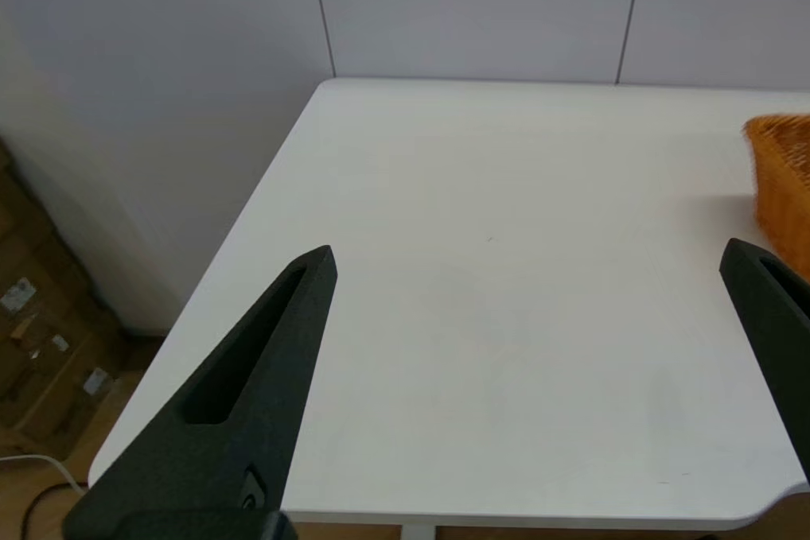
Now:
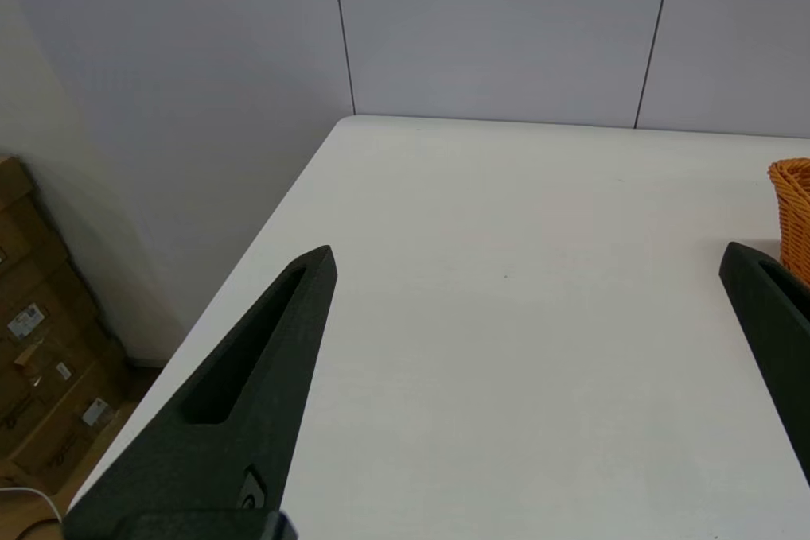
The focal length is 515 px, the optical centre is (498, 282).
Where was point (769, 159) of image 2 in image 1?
[745, 116]
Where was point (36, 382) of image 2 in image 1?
[34, 354]
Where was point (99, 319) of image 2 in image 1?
[90, 291]
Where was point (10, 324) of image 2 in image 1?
[2, 299]
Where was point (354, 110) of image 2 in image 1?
[333, 71]
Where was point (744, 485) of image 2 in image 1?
[713, 427]
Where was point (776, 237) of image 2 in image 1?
[750, 192]
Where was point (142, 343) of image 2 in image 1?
[136, 313]
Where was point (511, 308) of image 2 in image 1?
[496, 269]
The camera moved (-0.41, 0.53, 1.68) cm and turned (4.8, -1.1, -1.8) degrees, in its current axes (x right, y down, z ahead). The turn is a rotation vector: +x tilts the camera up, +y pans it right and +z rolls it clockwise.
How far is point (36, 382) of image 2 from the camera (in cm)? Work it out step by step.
In image 1: (34, 354)
Lens distortion: small
Without the rotation = (34, 354) rotated by (-4.8, 1.1, 1.8) degrees = (43, 382)
Disparity in x = 43 - 36 = 7 px, too small to triangulate
Estimated depth ≈ 85.7 cm
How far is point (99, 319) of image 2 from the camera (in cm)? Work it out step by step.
In image 1: (90, 291)
Lens distortion: small
Without the rotation = (90, 291) rotated by (-4.8, 1.1, 1.8) degrees = (104, 321)
Disparity in x = 104 - 99 = 5 px, too small to triangulate
Estimated depth ≈ 96.9 cm
